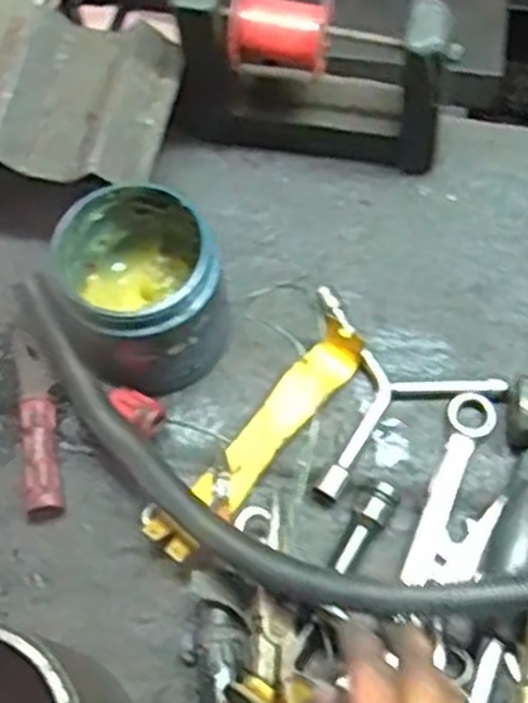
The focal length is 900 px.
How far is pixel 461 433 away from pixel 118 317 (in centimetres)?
21.3

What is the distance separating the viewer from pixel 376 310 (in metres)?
0.589

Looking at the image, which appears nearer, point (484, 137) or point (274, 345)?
point (274, 345)

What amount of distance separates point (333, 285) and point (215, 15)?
184 mm

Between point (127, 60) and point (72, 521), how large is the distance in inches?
11.11

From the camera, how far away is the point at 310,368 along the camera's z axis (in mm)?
552

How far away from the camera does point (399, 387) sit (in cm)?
54.9

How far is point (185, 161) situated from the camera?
62.8 centimetres

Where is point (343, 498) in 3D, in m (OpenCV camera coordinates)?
(0.047, 0.087, 0.529)

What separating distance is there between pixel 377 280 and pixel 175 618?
0.253 meters

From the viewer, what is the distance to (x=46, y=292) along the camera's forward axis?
1.737ft

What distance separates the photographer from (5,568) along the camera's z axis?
0.529 metres

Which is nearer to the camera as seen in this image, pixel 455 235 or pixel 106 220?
pixel 106 220

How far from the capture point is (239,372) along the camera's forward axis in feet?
1.863

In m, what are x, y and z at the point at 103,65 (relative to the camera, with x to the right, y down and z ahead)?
(-0.101, -0.182, 0.575)

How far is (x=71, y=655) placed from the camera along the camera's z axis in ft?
1.685

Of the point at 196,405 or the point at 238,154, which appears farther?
the point at 238,154

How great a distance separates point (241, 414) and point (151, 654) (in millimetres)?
149

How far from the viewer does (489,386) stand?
1.782 feet

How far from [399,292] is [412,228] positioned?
1.99 inches

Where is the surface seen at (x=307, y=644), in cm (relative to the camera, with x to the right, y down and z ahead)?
(2.4, 16.0, 49.0)
